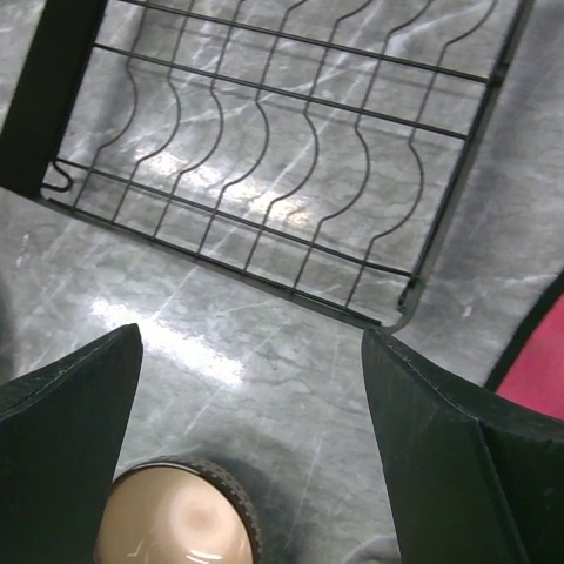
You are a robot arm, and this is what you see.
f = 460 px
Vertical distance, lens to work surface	32.1 cm
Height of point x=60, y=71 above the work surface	4.4 cm
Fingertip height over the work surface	17.7 cm
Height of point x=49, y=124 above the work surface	4.0 cm
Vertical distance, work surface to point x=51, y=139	3.3 cm
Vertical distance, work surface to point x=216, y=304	0.0 cm
